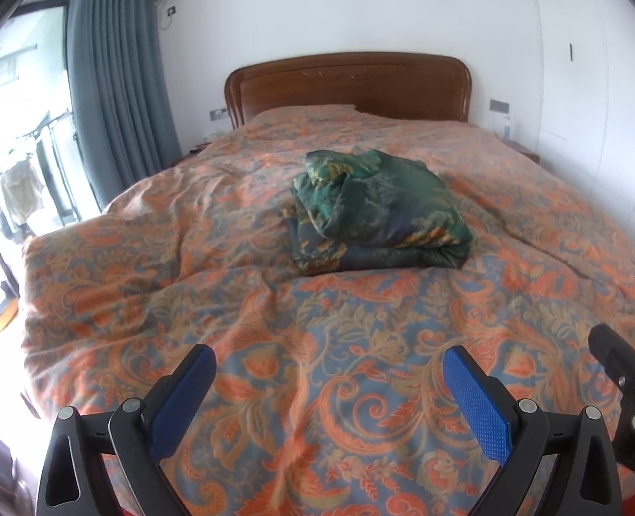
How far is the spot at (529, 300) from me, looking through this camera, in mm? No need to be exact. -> Its depth is about 274 millimeters.
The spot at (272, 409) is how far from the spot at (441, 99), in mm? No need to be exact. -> Looks like 1930 millimeters.
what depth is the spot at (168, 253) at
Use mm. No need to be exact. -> Looks like 472 millimeters.
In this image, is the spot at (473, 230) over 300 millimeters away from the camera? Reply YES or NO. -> YES
